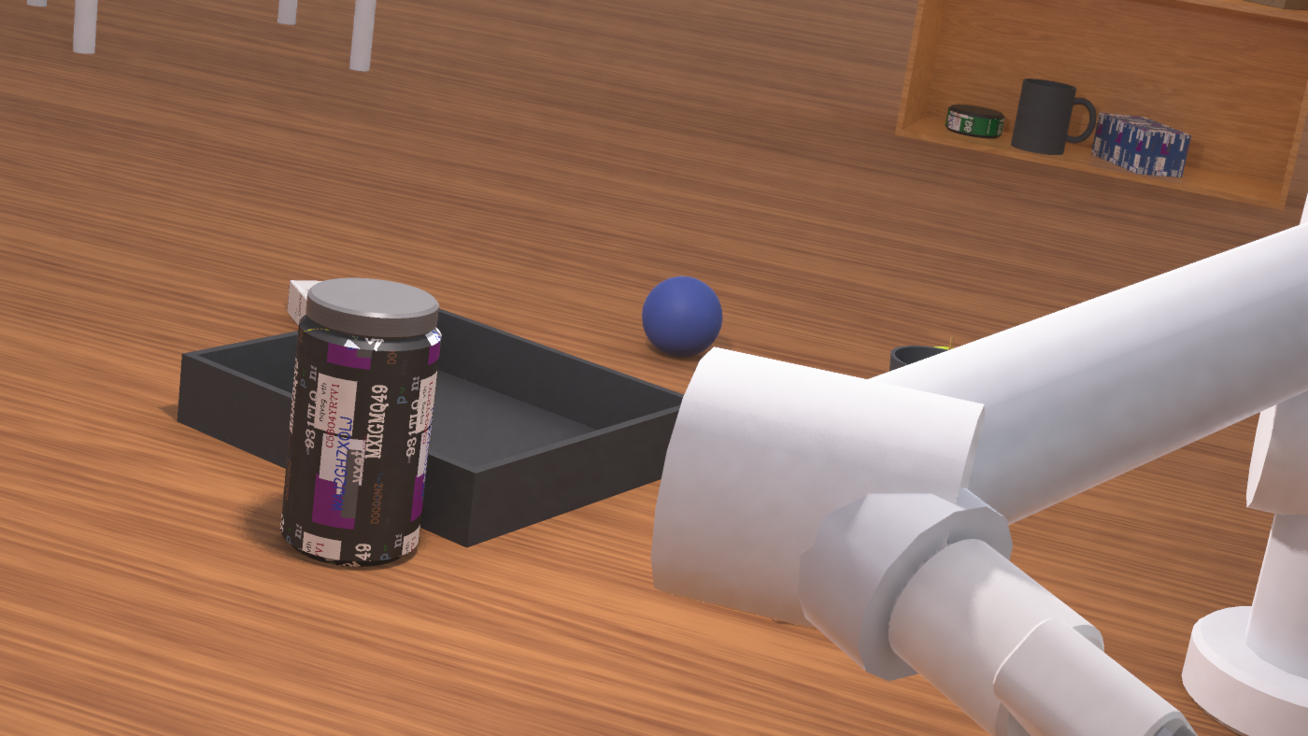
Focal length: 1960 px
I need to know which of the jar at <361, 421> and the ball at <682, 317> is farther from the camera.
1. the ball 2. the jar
1. the ball

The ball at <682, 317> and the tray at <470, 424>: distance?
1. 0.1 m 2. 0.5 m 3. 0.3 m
3. 0.3 m

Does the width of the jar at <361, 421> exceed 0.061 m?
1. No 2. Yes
2. Yes

